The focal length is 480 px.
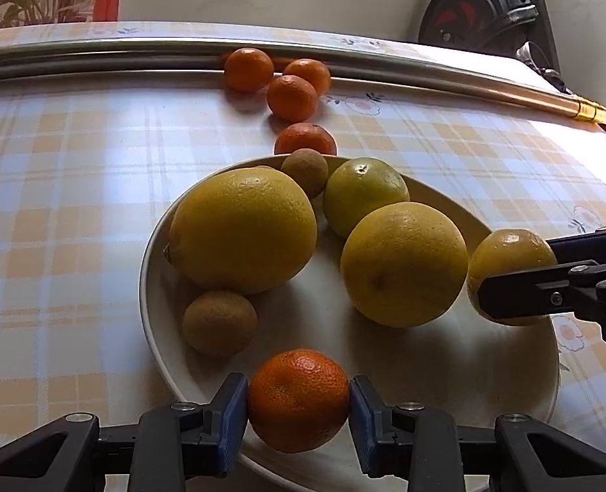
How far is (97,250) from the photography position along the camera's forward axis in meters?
0.23

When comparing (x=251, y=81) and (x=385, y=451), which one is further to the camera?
(x=251, y=81)

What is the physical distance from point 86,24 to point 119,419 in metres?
0.44

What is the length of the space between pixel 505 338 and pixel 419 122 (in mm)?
236

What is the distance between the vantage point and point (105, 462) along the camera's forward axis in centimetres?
8.8

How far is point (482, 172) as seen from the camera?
369mm

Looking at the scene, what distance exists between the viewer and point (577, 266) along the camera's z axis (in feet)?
0.54

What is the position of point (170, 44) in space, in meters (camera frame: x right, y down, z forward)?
(-0.106, -0.165, 0.356)

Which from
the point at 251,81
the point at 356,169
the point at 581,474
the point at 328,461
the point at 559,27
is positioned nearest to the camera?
the point at 581,474

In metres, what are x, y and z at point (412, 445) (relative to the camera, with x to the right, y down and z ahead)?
(0.022, 0.039, 0.088)

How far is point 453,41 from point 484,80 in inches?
39.71

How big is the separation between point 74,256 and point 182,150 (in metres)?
0.11

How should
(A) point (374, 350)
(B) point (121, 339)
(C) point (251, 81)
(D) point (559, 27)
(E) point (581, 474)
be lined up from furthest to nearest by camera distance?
(D) point (559, 27) → (C) point (251, 81) → (A) point (374, 350) → (B) point (121, 339) → (E) point (581, 474)

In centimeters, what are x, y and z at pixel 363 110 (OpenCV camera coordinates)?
(5.1, -11.5, 39.4)

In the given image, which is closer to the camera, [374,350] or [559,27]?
[374,350]

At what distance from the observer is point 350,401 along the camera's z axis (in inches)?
5.50

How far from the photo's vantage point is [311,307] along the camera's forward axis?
22.4cm

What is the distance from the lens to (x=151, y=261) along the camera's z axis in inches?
7.53

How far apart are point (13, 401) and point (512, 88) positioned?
0.54m

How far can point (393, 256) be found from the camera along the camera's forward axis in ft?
0.62

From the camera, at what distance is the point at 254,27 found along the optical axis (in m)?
0.50

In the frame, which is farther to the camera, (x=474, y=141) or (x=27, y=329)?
(x=474, y=141)

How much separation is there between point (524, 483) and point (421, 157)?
31.8 cm
